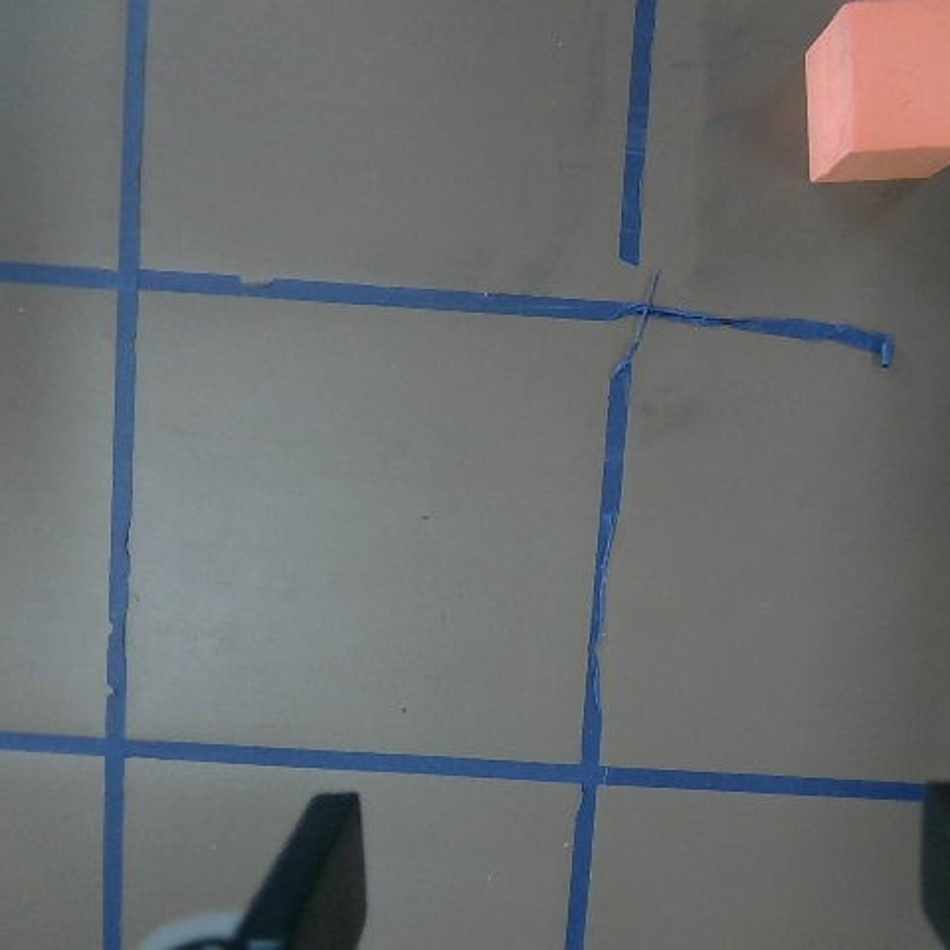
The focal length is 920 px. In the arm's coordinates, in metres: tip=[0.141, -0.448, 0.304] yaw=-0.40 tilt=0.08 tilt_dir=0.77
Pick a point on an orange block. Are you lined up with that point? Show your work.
Orange block: at (895, 90)
Going straight down, the gripper lands at: (579, 571)
Error right in the image ~ 0.138 m
Error up in the image ~ 0.213 m
Image right, in the arm's axes = (cos(yaw), sin(yaw)) = (cos(-0.40), sin(-0.40)) = (0.921, -0.389)
Image up, in the arm's axes = (-sin(yaw), cos(yaw)) = (0.389, 0.921)
Move = error right * image right + error up * image up = 0.138 * (0.921, -0.389) + 0.213 * (0.389, 0.921) = (0.210, 0.142) m
Target = tip + move = (0.141, -0.448) + (0.210, 0.142) = (0.351, -0.306) m
Distance to move = sqrt(0.210**2 + 0.142**2) = 0.254 m
Lined up (within 0.02 m)? 0.254 >= 0.02, so no
